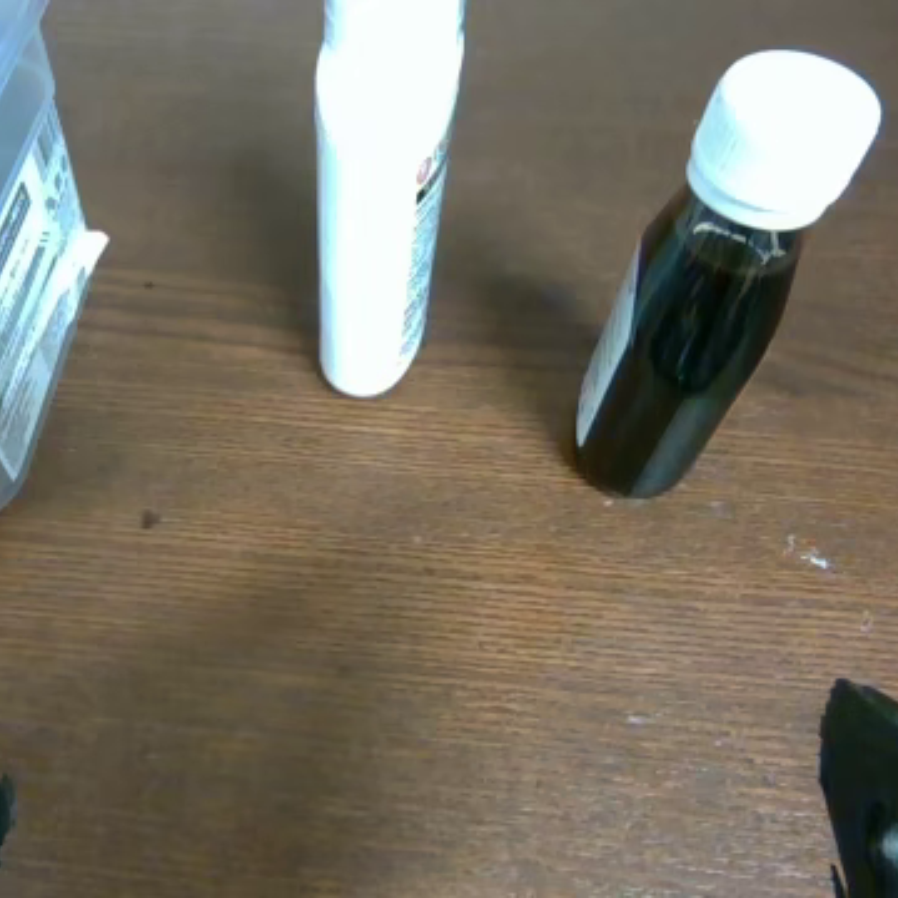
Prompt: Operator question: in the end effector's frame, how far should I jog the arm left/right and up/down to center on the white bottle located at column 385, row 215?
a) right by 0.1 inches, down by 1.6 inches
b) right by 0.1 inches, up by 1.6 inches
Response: b)

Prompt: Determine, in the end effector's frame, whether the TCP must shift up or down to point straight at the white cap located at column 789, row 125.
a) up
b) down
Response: a)

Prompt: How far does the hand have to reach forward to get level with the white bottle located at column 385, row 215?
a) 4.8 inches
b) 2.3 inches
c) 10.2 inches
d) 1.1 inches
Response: a)

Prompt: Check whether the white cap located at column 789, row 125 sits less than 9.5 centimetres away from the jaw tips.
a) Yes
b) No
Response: b)

